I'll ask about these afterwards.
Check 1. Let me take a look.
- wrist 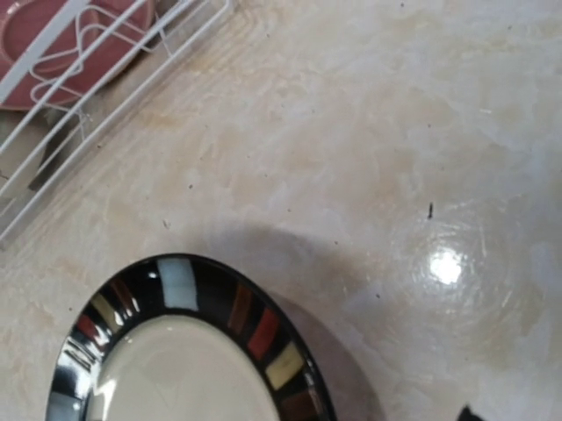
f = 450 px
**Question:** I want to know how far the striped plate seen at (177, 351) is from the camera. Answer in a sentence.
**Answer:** The camera sees the striped plate seen at (177, 351) at a depth of 24.2cm.

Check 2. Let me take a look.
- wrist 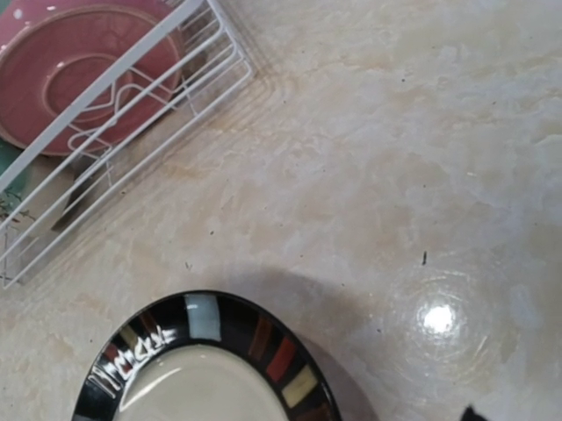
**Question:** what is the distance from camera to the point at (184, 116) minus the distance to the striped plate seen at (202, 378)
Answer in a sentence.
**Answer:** In this image, the point at (184, 116) is behind the striped plate seen at (202, 378) by roughly 16.4cm.

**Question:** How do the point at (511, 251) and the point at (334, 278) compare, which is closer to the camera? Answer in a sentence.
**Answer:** Between the point at (511, 251) and the point at (334, 278), the one more in the foreground is the point at (511, 251).

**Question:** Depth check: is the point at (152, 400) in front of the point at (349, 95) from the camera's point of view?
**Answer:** yes

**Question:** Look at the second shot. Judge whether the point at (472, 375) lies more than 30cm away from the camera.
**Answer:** no

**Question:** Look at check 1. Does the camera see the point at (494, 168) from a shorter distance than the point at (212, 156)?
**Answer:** yes

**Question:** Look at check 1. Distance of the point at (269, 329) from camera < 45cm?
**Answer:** yes

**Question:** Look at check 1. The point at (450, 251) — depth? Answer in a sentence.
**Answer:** From the lens, the point at (450, 251) is about 20.4cm away.

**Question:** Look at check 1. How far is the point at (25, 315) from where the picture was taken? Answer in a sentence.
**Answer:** Judging by eye, the point at (25, 315) is 37.9cm from the camera.

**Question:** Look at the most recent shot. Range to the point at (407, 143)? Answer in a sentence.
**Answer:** From the lens, the point at (407, 143) is about 29.0cm away.

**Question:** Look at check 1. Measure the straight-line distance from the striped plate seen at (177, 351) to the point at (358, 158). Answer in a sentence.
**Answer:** Measured point to point, the striped plate seen at (177, 351) and the point at (358, 158) are 14.8cm apart.

